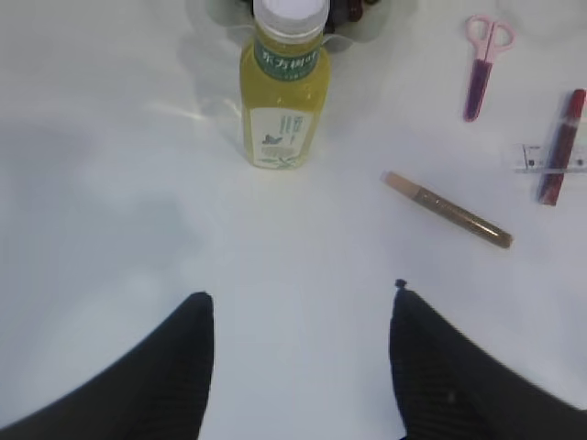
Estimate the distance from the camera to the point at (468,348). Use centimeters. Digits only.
8.9

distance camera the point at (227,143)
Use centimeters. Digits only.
42.8

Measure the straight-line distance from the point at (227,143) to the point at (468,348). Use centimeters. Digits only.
36.3

